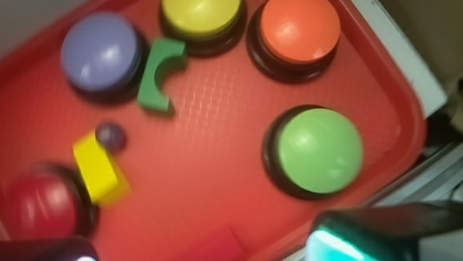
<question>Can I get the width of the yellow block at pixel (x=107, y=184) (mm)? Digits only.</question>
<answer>32</answer>
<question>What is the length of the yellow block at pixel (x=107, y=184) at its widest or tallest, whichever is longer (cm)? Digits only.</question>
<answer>6.6</answer>
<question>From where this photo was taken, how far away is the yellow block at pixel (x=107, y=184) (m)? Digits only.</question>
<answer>0.236</answer>
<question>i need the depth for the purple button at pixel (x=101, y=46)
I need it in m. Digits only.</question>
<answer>0.233</answer>
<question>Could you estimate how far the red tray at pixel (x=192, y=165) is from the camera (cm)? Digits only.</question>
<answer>25.7</answer>
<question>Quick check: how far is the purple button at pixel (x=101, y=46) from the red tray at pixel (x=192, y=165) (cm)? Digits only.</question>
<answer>13.4</answer>
